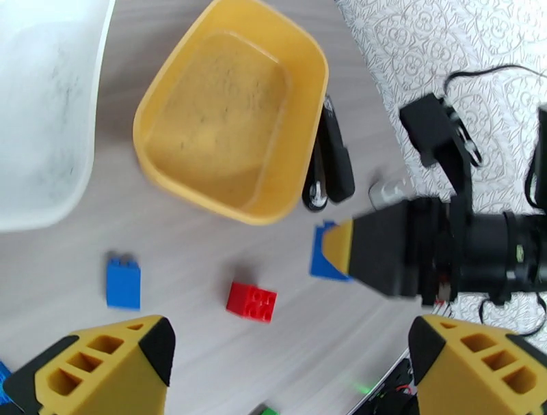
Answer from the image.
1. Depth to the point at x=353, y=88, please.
Roughly 47.1 cm
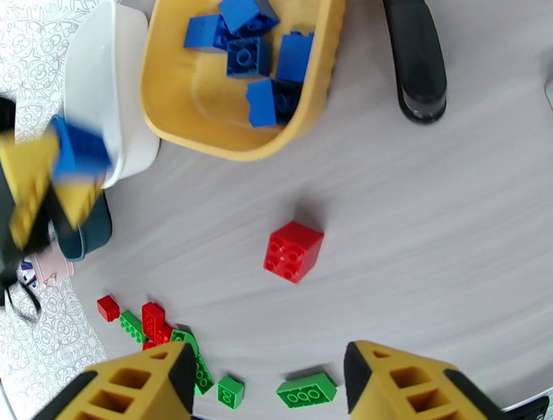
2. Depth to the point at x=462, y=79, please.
Roughly 15.6 cm
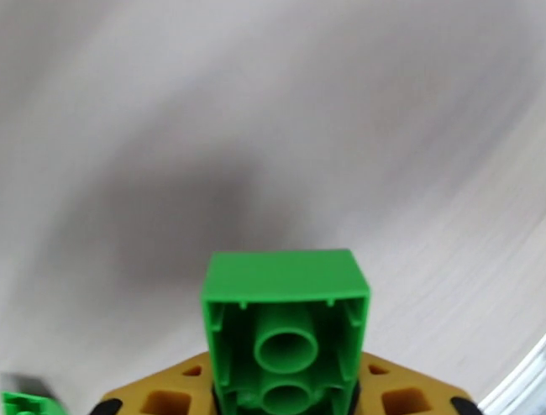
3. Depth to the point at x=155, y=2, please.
Roughly 8.9 cm
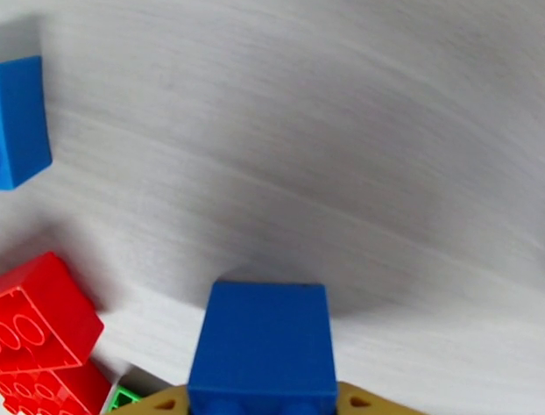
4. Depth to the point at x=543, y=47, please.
Roughly 6.8 cm
